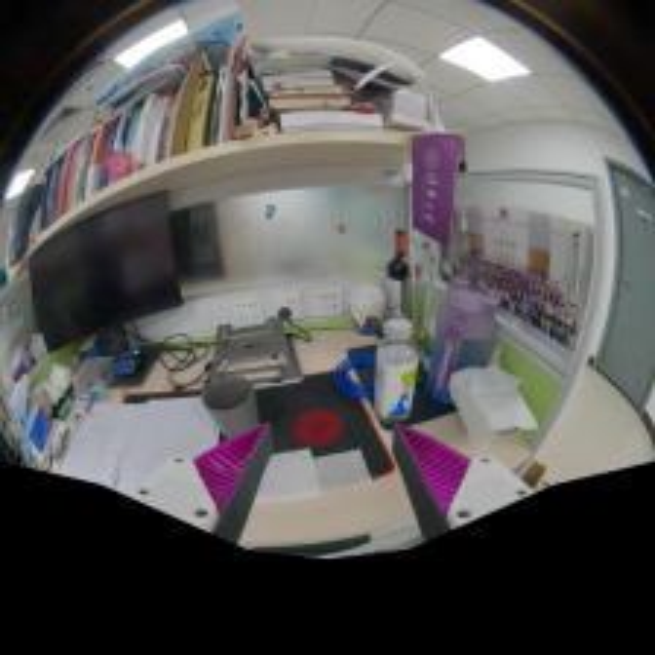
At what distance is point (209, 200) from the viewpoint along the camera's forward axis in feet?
1.833

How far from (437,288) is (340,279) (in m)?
0.283

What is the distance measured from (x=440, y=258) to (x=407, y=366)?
323mm

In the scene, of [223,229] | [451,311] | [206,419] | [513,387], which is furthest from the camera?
[223,229]

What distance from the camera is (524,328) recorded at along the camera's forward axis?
31.8 cm

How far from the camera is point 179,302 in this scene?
601 mm

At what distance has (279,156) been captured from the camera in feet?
1.366

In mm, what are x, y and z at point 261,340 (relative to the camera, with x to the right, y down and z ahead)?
(-181, 39, 667)

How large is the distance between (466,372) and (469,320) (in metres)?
0.083

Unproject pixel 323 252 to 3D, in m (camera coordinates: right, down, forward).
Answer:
(-0.017, -0.205, 0.696)

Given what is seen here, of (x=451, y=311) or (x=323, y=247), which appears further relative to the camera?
(x=323, y=247)

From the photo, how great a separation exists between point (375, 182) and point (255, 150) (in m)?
0.381

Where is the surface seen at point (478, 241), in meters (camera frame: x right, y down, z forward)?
(0.268, -0.153, 0.384)

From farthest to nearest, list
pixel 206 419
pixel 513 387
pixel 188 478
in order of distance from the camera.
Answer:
pixel 206 419 > pixel 513 387 > pixel 188 478

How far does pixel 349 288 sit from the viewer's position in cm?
71.1

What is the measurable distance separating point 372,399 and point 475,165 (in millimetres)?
607

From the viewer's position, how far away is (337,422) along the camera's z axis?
1.377 ft

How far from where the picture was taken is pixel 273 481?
314 millimetres

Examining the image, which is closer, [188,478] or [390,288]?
[188,478]

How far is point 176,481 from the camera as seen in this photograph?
0.070 meters

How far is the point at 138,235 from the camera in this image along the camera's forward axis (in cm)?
47.3

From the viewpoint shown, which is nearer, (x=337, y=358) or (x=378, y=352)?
(x=378, y=352)

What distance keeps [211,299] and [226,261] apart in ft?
0.374
